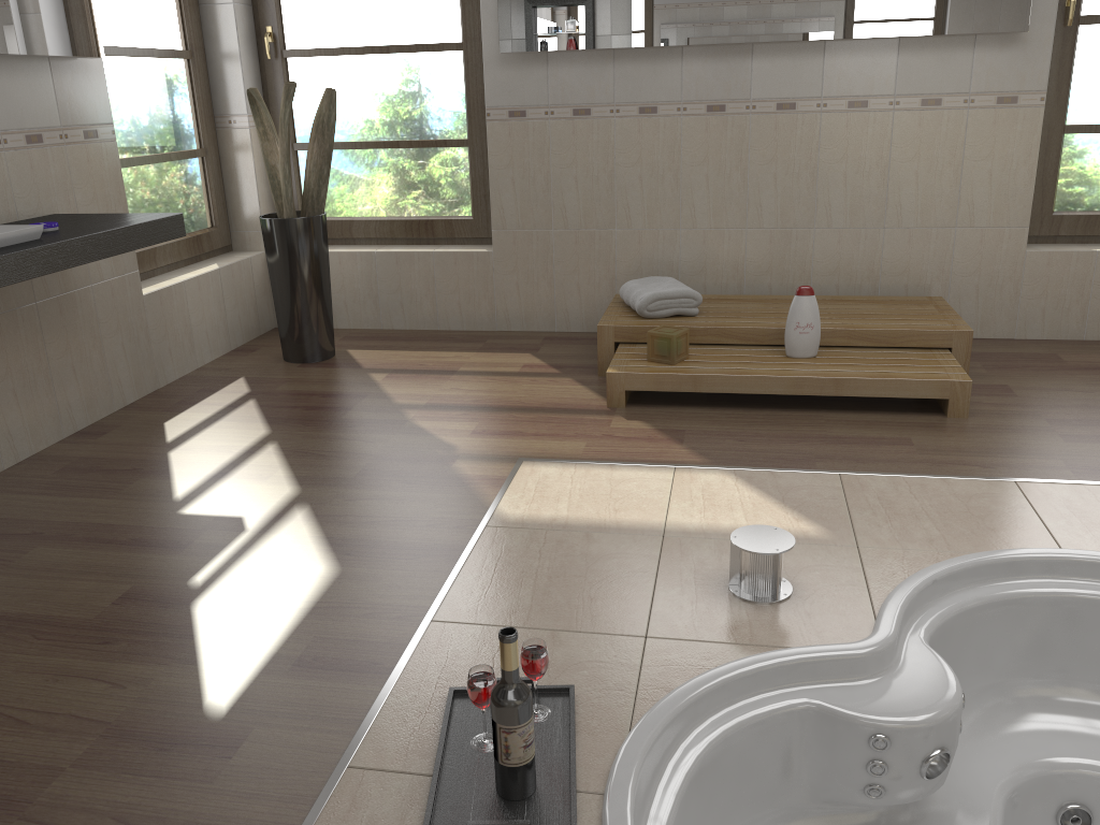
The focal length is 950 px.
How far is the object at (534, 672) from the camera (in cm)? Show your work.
Opposite edges: (531, 638), (542, 722)
Physical span ≈ 16.0 cm
Apparent span = √((542 - 531)² + (722 - 638)²) = 85 px
Distance from the camera = focal length · physical span / apparent span = 950 · 16.0 / 85 = 178.8 cm
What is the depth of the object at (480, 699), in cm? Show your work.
Opposite edges: (483, 663), (478, 750)
Physical span ≈ 15.8 cm
Apparent span = √((483 - 478)² + (750 - 663)²) = 87 px
Distance from the camera = focal length · physical span / apparent span = 950 · 15.8 / 87 = 172.5 cm
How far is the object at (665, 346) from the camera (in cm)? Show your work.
Opposite edges: (646, 344), (689, 344)
Physical span ≈ 16.3 cm
Apparent span = 689 - 646 = 43 px
Distance from the camera = focal length · physical span / apparent span = 950 · 16.3 / 43 = 360.1 cm
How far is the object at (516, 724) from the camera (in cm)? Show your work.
Opposite edges: (508, 627), (516, 801)
Physical span ≈ 29.1 cm
Apparent span = √((516 - 508)² + (801 - 627)²) = 174 px
Distance from the camera = focal length · physical span / apparent span = 950 · 29.1 / 174 = 158.9 cm
